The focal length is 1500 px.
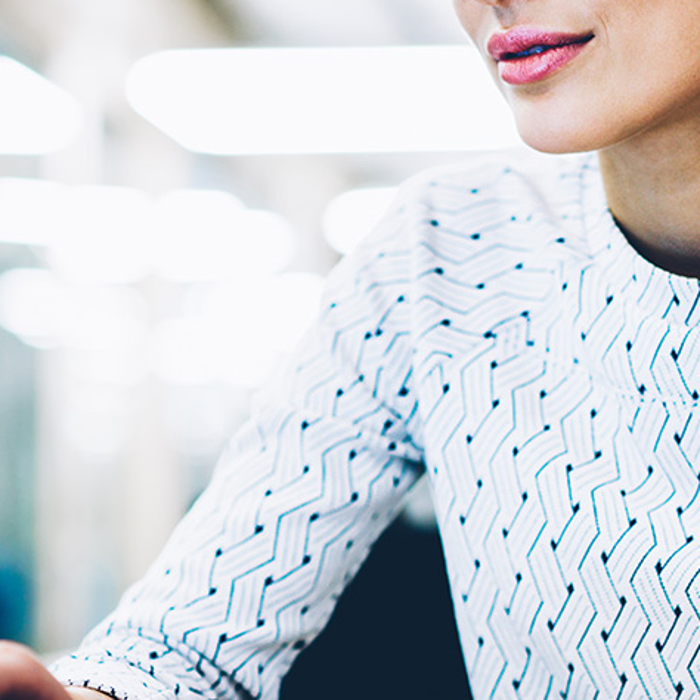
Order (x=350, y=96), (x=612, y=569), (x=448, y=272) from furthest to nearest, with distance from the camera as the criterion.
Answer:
(x=350, y=96)
(x=448, y=272)
(x=612, y=569)

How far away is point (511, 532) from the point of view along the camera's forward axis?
1.10 m

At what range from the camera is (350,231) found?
12765 millimetres

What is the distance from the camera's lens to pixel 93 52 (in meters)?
7.77

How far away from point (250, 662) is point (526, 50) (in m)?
0.48

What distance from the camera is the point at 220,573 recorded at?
108 cm

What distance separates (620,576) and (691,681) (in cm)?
9

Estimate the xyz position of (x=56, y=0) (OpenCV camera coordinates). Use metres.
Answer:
(-1.37, -1.63, 7.07)

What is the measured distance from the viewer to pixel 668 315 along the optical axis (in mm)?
1103

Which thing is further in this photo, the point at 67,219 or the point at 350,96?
the point at 350,96

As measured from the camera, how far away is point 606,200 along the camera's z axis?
1.22m

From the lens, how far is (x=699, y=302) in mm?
1096

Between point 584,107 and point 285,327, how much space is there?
11926mm

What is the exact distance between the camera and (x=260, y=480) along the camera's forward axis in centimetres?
116

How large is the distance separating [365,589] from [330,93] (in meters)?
7.66

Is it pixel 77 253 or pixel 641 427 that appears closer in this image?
pixel 641 427

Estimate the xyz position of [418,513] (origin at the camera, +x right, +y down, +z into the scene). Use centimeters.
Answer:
(8, 18, 166)

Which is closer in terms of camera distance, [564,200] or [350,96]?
[564,200]

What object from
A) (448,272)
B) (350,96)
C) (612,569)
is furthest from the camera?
(350,96)

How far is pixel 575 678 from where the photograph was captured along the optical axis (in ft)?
3.49

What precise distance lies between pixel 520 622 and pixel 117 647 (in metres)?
0.30

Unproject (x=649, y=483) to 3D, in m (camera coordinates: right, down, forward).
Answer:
(0.21, 0.09, 1.06)

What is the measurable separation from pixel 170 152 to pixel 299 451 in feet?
28.1
